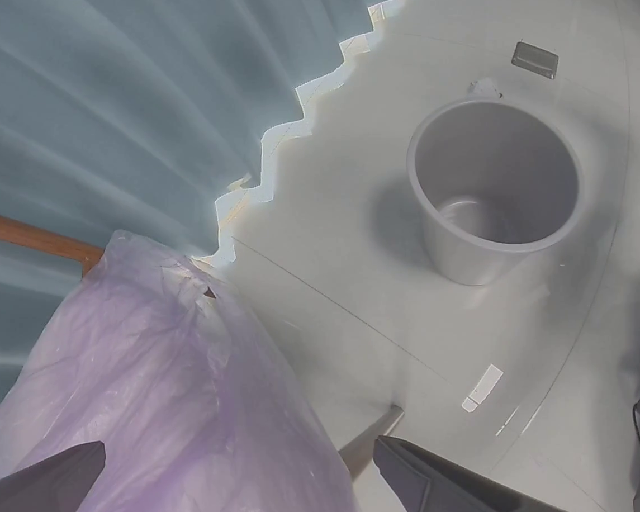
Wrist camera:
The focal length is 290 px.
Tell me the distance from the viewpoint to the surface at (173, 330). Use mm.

Its depth is about 165 mm.

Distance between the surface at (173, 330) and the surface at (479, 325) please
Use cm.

The distance is about 52.4 cm.

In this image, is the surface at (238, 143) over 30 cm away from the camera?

Yes

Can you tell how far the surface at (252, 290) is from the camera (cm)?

66.8 cm from the camera.

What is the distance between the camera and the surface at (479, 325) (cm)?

The surface at (479, 325) sits about 51.2 cm away.

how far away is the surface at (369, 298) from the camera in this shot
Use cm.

Depth: 58.5 cm.

